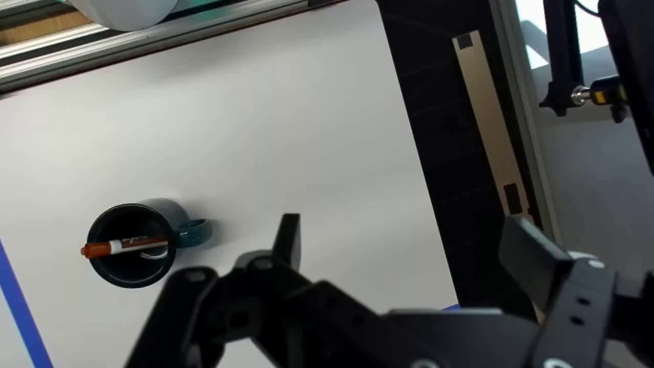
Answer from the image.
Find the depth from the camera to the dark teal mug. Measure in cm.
Around 45.1 centimeters.
